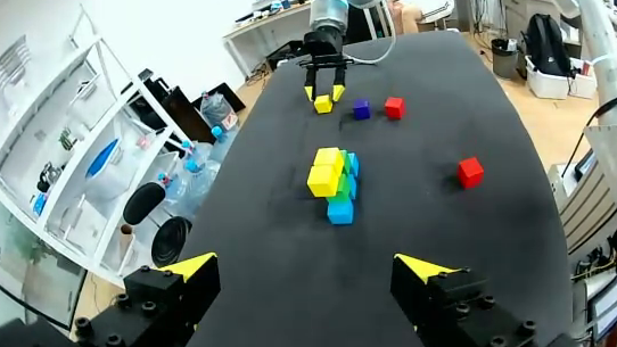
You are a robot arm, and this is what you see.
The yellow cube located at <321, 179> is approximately 40 mm in width.
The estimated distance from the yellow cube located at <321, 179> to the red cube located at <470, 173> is 214 mm.
